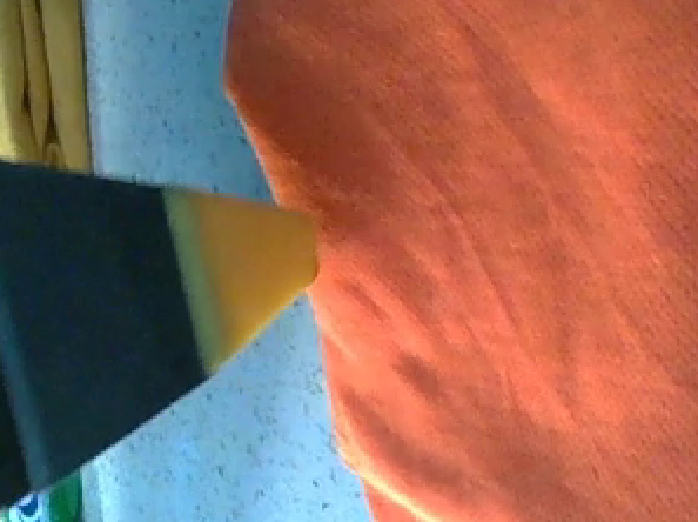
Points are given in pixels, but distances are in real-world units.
Based on this photo, what's the distance between the spot at [670, 278] and the spot at [71, 433]? 10.5 cm
Depth order question: does the spot at [175, 502] come after the spot at [513, 161] going away from the camera? yes
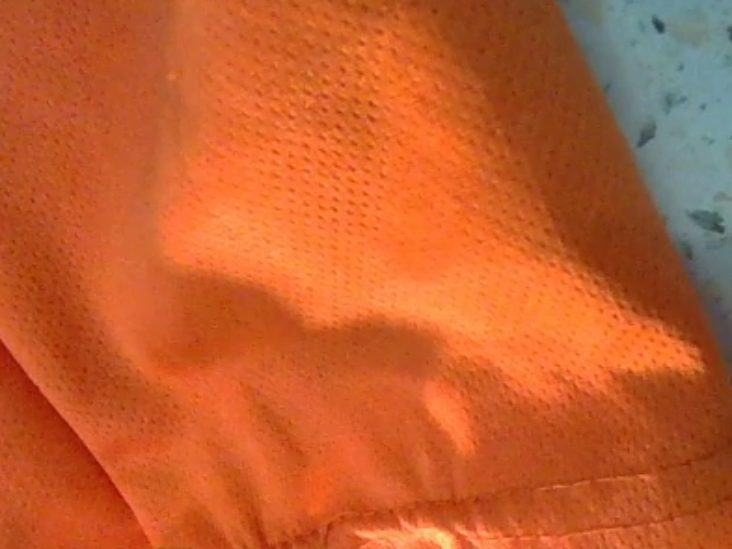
Based on this photo, what's the distance between the spot at [654, 525] and the spot at [8, 529]? 11.2 cm
Depth order question: does the spot at [483, 30] come after the spot at [343, 384] going away from the camera? no
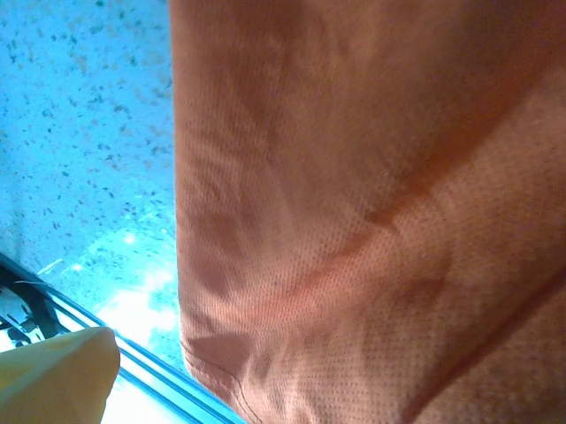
Based on this photo, what's the distance between the spot at [40, 41] and the spot at [279, 60]? 9.4 cm
Depth order question: does the spot at [153, 312] come after the spot at [40, 41] going away from the camera? yes
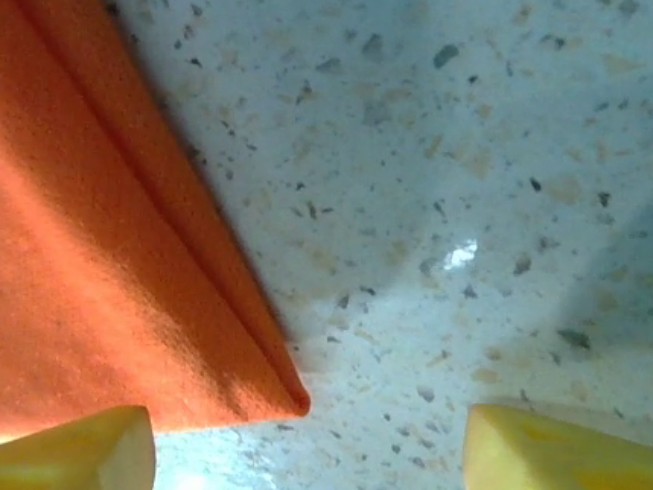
Based on this photo, what's the distance between the spot at [507, 148] and the spot at [483, 244]? 1.5 cm
Depth order question: does the spot at [86, 241] come after the spot at [507, 148] going away from the camera? yes
